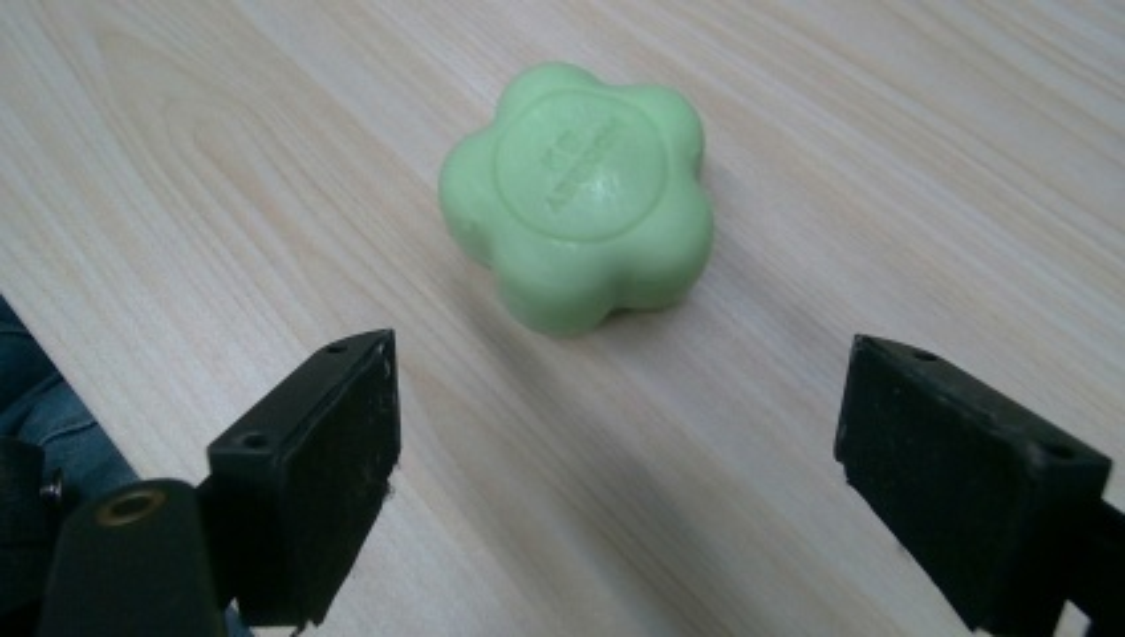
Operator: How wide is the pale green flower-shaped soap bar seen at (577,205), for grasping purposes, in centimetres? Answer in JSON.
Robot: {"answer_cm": 5.7}
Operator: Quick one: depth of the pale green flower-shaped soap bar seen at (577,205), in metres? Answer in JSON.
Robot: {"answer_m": 0.124}
